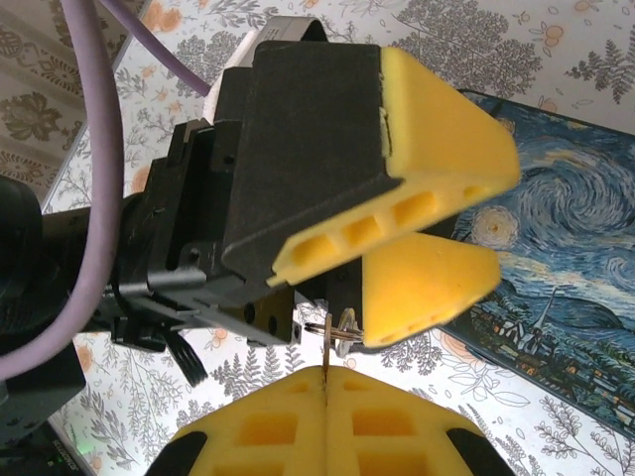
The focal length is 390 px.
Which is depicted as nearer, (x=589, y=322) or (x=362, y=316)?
(x=362, y=316)

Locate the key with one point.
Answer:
[324, 359]

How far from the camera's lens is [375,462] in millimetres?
59

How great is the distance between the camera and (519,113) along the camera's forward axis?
0.208 m

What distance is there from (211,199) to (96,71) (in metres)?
0.039

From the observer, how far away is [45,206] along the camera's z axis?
1.619 feet

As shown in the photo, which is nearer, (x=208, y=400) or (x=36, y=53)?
(x=208, y=400)

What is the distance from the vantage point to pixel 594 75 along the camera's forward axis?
264mm

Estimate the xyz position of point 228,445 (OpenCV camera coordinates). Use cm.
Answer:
(-1.4, 3.3, 6.0)

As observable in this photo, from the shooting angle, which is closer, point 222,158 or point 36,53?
point 222,158

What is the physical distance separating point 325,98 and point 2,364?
0.393 ft

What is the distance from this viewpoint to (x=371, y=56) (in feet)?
0.277

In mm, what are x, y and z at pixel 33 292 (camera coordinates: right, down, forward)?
(-96, 18, 128)

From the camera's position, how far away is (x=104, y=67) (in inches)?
3.56

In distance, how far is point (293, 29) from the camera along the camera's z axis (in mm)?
152

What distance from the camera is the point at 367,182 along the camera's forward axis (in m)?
0.072

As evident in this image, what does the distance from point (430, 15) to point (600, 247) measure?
9.50 inches

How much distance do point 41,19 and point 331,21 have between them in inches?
15.02
